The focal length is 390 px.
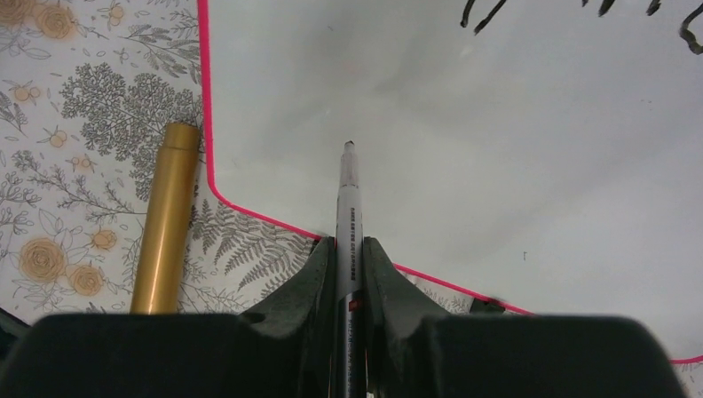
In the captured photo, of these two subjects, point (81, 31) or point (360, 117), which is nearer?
point (360, 117)

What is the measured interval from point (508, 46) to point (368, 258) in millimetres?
119

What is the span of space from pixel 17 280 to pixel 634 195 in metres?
0.469

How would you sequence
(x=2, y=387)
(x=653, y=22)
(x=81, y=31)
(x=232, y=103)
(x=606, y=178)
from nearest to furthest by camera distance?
(x=2, y=387), (x=653, y=22), (x=606, y=178), (x=232, y=103), (x=81, y=31)

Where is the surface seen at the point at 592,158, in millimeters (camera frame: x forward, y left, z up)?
(200, -126, 21)

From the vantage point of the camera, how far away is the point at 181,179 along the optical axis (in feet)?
1.003

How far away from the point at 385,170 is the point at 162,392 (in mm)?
219

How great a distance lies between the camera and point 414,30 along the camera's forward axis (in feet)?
0.576

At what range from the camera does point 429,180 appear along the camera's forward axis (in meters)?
0.240

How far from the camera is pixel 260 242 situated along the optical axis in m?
0.336

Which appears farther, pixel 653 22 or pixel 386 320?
pixel 653 22

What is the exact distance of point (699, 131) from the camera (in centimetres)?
17.6

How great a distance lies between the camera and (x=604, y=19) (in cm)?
15.3

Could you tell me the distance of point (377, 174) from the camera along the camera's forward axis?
0.248m

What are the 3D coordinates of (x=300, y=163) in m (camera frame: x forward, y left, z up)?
(0.259, 0.034, 0.024)

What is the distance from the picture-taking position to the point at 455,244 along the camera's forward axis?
280 millimetres

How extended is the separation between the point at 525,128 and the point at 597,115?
3.2cm

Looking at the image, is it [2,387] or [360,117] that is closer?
[2,387]

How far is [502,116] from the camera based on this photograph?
0.641 feet

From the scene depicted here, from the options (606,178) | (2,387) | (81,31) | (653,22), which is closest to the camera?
(2,387)

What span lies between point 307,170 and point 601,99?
171 millimetres

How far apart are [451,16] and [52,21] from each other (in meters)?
0.340

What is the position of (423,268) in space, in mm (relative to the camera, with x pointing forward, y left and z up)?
(313, -59, -57)
